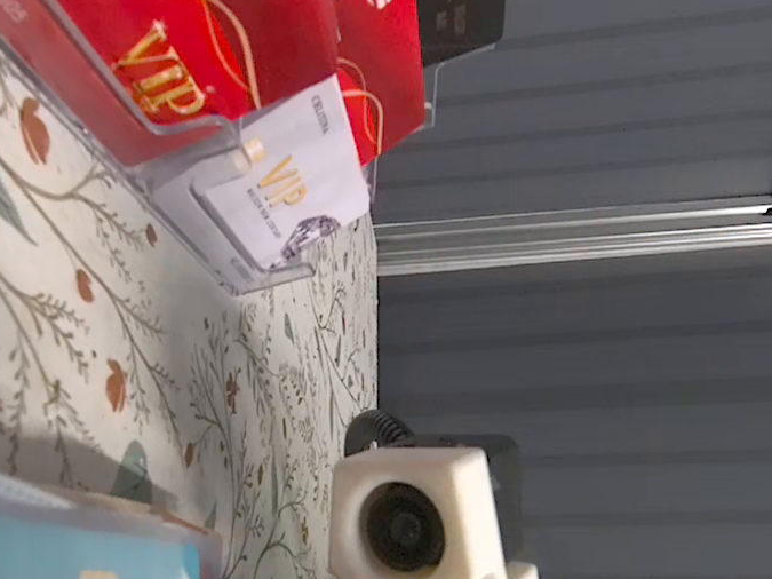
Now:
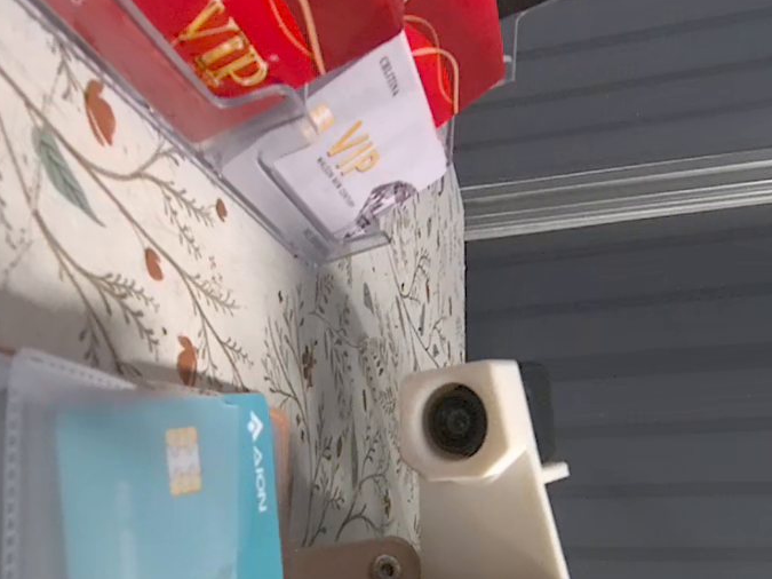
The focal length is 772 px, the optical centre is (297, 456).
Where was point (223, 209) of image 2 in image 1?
[153, 234]
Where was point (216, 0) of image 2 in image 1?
[158, 28]
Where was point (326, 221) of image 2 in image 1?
[253, 250]
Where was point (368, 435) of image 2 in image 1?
[287, 463]
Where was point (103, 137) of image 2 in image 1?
[37, 156]
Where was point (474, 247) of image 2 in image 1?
[385, 283]
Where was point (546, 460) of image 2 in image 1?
moved
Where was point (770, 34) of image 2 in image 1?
[657, 99]
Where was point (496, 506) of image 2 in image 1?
moved
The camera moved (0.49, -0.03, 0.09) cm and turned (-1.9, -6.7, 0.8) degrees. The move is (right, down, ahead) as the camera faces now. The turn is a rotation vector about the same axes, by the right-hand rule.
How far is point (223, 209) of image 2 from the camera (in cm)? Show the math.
In image 1: (153, 234)
Lens distortion: small, but non-square pixels can throw off triangulation
Depth by eye: about 21.3 cm
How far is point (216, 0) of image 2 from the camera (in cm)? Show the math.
In image 1: (158, 28)
Lens distortion: small, but non-square pixels can throw off triangulation
Depth by eye: about 14.6 cm
